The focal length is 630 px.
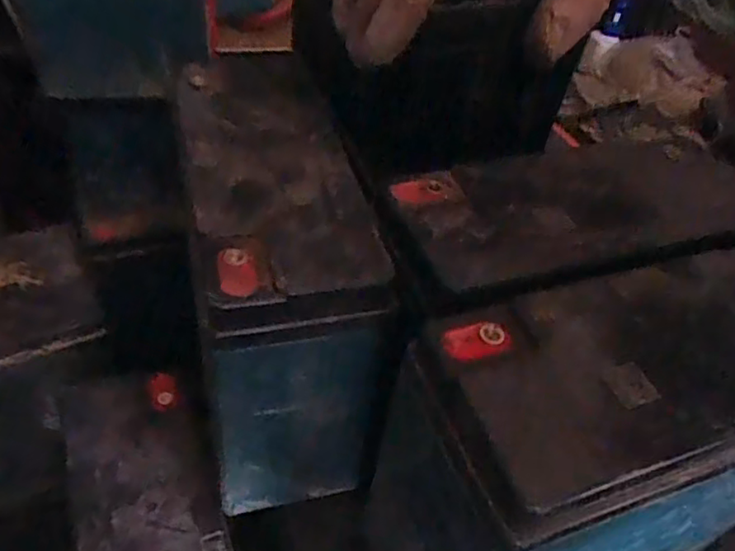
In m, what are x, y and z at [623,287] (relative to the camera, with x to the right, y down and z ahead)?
(0.097, 0.005, 0.240)

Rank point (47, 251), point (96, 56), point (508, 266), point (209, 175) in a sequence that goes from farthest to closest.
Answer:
point (47, 251)
point (96, 56)
point (209, 175)
point (508, 266)

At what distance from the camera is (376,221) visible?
0.843ft

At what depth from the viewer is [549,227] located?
10.25 inches

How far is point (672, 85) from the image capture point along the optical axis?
3.390ft

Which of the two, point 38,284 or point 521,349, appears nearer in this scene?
point 521,349

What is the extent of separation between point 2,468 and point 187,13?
33.5cm

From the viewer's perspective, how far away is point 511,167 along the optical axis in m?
0.290

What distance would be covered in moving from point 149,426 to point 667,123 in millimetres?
741

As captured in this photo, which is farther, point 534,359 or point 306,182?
point 306,182

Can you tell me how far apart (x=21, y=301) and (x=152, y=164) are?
0.406 ft

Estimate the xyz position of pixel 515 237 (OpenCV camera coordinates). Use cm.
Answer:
(5.9, -1.5, 25.2)

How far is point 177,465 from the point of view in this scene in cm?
35.4

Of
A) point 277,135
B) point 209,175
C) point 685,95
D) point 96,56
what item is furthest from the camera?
point 685,95

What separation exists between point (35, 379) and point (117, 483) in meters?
0.108

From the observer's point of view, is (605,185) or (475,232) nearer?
(475,232)

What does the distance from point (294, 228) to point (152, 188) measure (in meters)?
0.235

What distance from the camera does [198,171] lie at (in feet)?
0.892

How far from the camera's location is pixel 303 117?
309 millimetres

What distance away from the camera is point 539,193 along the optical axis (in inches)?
10.90

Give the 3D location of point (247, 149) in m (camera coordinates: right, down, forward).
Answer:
(-0.054, -0.057, 0.285)

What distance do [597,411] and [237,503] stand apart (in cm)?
20.6

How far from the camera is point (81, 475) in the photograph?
13.34 inches
